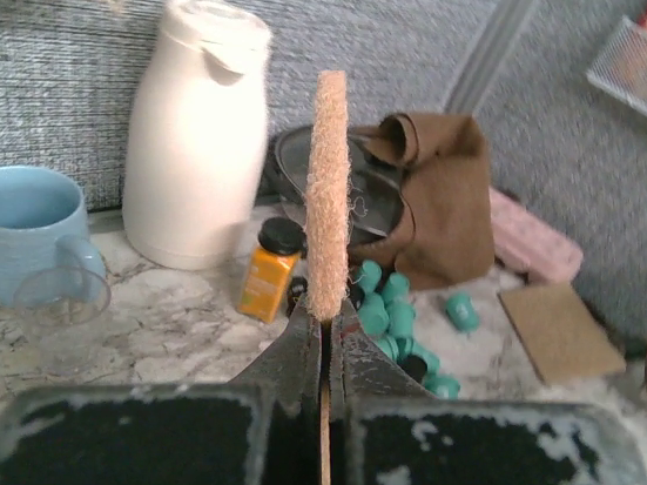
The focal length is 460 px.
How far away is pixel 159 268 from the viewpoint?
0.491 m

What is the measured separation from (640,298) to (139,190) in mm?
725

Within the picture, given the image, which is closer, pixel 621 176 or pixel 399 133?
pixel 399 133

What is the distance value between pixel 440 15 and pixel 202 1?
0.436 meters

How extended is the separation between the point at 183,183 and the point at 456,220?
31.4cm

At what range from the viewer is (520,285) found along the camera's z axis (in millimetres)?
679

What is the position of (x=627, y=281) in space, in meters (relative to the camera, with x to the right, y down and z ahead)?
(0.477, 0.061, 0.701)

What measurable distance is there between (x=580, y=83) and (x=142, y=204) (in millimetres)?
662

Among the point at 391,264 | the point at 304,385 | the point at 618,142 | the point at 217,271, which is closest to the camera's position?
the point at 304,385

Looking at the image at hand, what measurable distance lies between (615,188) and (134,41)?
2.263 ft

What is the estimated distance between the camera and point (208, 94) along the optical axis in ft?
1.280

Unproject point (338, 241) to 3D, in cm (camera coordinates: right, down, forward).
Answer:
(0.4, 0.0, 11.4)

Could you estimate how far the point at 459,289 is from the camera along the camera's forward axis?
0.627 meters

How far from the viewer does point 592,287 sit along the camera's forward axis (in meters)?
0.743

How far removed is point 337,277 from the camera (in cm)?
11.8

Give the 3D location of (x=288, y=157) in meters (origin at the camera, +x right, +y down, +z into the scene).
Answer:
(-0.046, -0.112, 0.612)

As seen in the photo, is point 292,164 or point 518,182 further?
point 518,182

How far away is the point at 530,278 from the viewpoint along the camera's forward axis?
67.5 centimetres

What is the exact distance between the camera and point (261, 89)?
16.87 inches

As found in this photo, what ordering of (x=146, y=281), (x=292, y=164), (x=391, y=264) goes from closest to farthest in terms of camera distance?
1. (x=146, y=281)
2. (x=391, y=264)
3. (x=292, y=164)

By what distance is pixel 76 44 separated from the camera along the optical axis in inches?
17.53

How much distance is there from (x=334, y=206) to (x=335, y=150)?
1.9cm

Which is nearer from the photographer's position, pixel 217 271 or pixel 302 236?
pixel 302 236
